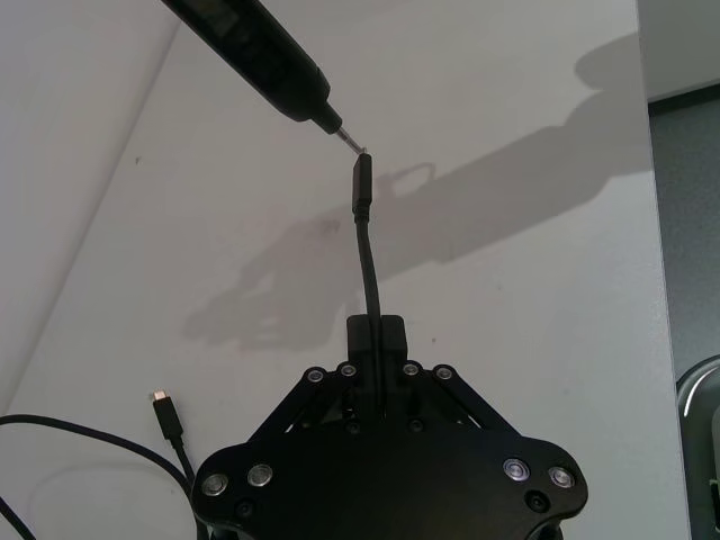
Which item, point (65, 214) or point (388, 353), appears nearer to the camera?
point (388, 353)

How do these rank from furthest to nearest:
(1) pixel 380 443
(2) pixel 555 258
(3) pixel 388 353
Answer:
(2) pixel 555 258 → (3) pixel 388 353 → (1) pixel 380 443

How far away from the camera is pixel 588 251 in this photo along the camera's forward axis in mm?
241

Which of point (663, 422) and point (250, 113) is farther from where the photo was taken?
point (250, 113)

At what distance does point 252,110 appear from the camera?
410mm

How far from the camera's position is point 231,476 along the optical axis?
0.331 ft

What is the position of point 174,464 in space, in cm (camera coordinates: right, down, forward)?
(-10.9, 11.4, 26.1)

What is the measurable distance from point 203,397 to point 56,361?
0.154 meters

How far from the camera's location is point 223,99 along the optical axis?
437 millimetres

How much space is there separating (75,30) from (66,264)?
0.784 ft

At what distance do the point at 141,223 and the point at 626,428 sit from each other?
1.229ft

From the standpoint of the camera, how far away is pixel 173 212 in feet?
1.210

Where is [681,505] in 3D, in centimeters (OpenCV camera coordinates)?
(12.8, 9.3, 17.5)

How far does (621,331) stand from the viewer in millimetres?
215

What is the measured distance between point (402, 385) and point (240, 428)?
0.148m

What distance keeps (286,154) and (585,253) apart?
9.19 inches

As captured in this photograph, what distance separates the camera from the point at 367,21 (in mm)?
424

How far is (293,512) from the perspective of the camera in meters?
0.094

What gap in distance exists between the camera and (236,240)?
0.327 meters

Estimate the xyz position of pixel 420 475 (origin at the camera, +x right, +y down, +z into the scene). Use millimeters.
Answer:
(14, 47, 101)

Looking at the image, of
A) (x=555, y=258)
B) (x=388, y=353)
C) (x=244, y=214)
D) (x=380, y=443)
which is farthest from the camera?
(x=244, y=214)

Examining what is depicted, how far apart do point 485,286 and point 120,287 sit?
0.915 feet

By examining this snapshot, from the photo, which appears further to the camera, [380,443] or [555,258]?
[555,258]
